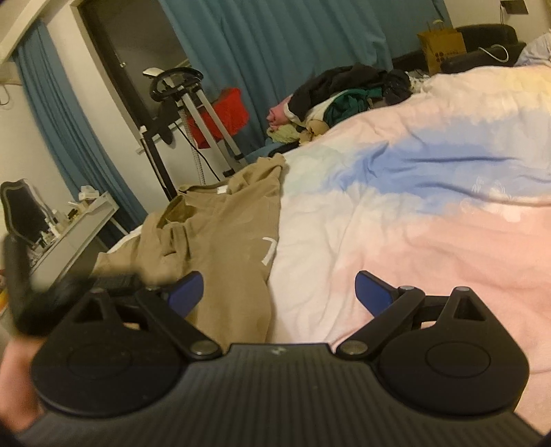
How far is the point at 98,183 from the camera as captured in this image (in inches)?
64.87

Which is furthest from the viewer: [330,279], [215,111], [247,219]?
[215,111]

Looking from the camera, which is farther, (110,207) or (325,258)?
(110,207)

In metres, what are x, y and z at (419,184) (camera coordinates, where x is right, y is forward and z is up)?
(0.172, 0.281, 0.037)

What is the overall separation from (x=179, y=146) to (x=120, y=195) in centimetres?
65.7

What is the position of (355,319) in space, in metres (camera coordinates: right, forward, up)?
(0.060, 0.185, -0.083)

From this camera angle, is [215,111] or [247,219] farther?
[215,111]

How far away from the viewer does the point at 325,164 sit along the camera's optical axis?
42.7 cm

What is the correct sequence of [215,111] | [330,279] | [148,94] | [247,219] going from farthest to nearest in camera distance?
[148,94] > [215,111] > [247,219] > [330,279]

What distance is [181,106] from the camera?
1.029 metres

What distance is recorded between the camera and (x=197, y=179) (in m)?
1.743

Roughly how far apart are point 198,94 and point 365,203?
1082 millimetres

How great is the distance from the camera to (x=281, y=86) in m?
1.349

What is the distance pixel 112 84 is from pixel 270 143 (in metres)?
1.356

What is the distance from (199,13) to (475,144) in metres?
1.534

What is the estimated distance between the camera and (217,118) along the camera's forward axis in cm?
112.7

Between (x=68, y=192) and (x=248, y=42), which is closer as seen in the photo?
(x=248, y=42)

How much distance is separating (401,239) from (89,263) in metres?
2.174

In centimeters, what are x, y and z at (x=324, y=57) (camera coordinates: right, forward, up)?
(25.0, 121.5, 88.0)

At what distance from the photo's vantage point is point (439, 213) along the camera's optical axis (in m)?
0.230

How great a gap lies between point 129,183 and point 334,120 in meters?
1.633

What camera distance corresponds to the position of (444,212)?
22.6cm

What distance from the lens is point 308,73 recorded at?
50.72 inches
